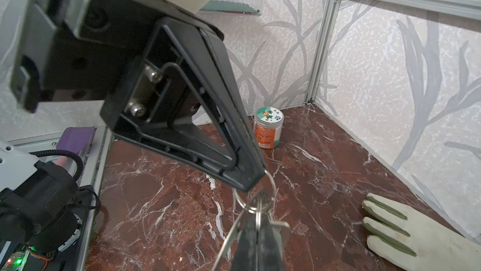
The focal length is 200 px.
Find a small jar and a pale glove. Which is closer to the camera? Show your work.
Small jar: pixel (268, 117), depth ≈ 57.4 cm
Pale glove: pixel (409, 239), depth ≈ 40.4 cm
Comparison: 40.4 < 57.4
Answer: pale glove
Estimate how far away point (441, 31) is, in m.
0.457
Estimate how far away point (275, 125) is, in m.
0.563
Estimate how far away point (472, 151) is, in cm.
43.8
